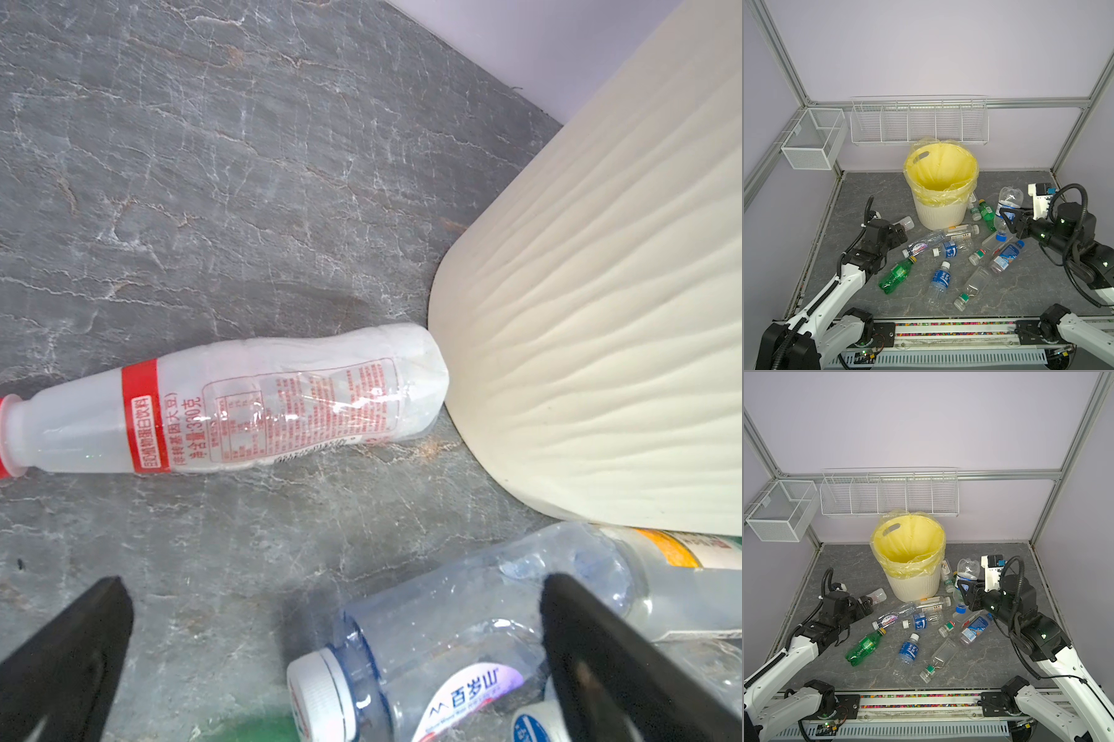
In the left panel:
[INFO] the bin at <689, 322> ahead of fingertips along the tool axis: 2.7in
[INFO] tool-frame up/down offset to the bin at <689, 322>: Up 1.4in
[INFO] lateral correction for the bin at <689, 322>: Right 4.9in
